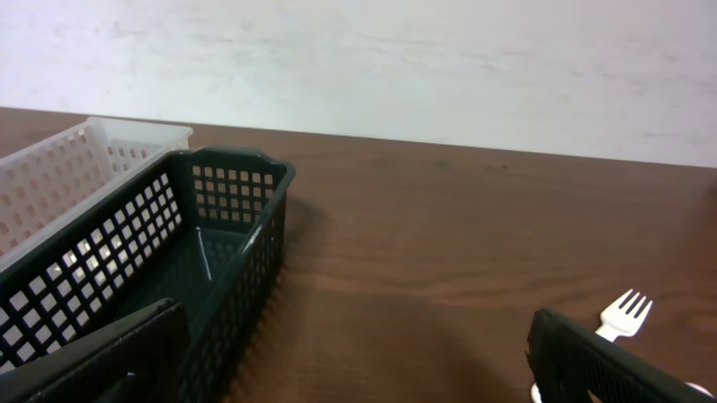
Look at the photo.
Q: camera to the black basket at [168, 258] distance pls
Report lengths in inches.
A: Approximately 13.7 in.
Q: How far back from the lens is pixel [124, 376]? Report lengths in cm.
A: Estimated at 7.3 cm.
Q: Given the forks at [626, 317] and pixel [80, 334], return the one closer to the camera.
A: That would be pixel [80, 334].
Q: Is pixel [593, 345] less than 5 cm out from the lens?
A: No
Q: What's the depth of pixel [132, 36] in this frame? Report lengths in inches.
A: Depth: 21.7 in.
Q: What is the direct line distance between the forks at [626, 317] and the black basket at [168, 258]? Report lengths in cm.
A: My estimate is 41.8 cm.
